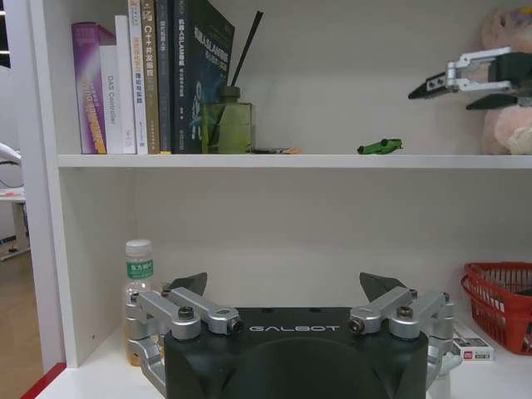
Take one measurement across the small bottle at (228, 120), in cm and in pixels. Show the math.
Real size ≈ 9.1 cm
Edges: (202, 120), (253, 120)
Size in the image = 253 − 202 = 51 px
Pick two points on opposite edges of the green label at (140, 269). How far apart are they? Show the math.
Real size ≈ 3.9 cm
Edges: (127, 271), (152, 269)
Size in the image = √((152 − 127)² + (271 − 269)²) = 25 px
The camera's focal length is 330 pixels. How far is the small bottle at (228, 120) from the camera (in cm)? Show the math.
Distance = focal length × real size ÷ size in the image = 330 × 9.1 ÷ 51 = 58.9 cm
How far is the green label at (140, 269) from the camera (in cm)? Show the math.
Distance = focal length × real size ÷ size in the image = 330 × 3.9 ÷ 25 = 51.5 cm
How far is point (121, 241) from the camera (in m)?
0.678
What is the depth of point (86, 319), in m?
0.559
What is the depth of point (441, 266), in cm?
72.2
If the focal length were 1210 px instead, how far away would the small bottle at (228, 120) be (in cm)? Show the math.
Distance = focal length × real size ÷ size in the image = 1210 × 9.1 ÷ 51 = 215.9 cm
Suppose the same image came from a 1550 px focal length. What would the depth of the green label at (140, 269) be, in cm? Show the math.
Distance = focal length × real size ÷ size in the image = 1550 × 3.9 ÷ 25 = 241.8 cm
